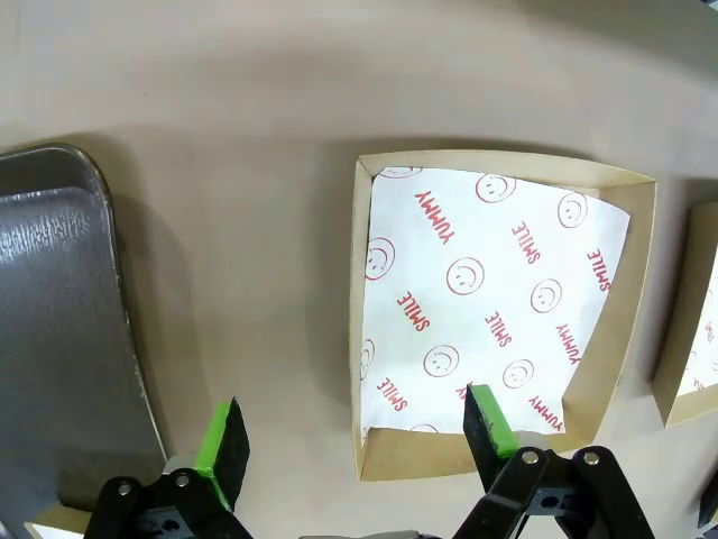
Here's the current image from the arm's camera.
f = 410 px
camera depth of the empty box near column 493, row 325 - 0.187 m.
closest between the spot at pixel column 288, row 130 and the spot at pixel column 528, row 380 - The spot at pixel column 288, row 130.
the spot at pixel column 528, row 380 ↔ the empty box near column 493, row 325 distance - 0.044 m.
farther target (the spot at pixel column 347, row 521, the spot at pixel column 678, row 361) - The spot at pixel column 347, row 521.
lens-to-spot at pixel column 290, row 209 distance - 0.164 m.
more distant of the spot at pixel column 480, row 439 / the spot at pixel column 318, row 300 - The spot at pixel column 318, row 300.
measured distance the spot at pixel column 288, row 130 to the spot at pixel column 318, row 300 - 0.073 m.
